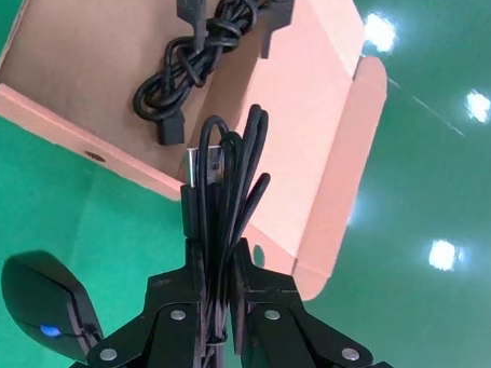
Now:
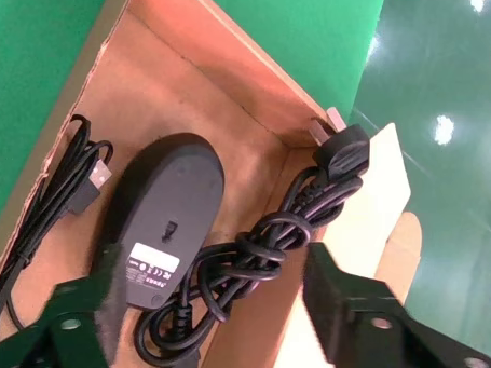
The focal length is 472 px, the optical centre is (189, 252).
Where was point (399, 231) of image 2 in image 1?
[363, 71]
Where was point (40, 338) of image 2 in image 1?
on the gripper
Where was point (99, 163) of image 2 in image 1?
out of view
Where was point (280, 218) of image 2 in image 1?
out of view
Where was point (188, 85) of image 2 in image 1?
out of view
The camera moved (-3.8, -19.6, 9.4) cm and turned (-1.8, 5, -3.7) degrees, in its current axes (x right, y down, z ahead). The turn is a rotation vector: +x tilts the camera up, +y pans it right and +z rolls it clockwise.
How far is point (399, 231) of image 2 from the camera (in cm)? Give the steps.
Same point in image 1: (363, 71)
Lens distortion: small
With the camera's turn undone = (363, 71) rotated by (1.8, -5, 3.7) degrees = (331, 69)
Parallax in y = 69 - 231 = -162 px
Pixels from centre = 69 - 252 = -183 px
Depth = (focal length · move down - pixels from centre · move ahead) / parallax = (472 · (-19.6) - (-183) · 9.4) / (-162) = (-9251.2 - (-1720.2)) / (-162) = -7531 / (-162) = 46.5 cm
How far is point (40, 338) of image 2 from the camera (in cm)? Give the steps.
Same point in image 1: it moves with the camera, so can't triangulate
Depth by eye ≈ 11.4 cm
